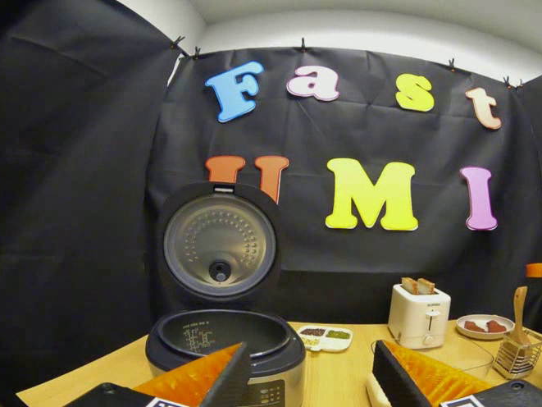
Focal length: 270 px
Ranking the white toaster at (419, 316) and the rice cooker at (273, 386) by depth, the farther comes out as the white toaster.
The distance from the camera to point (272, 201) comes out to 0.471m.
The range from the camera to point (523, 324) is 0.532m.
Between point (230, 191) and point (375, 214), the more distant from the lens is point (375, 214).
The direct distance between the white toaster at (419, 316) and the rice cooker at (273, 386) works out to 0.417m.
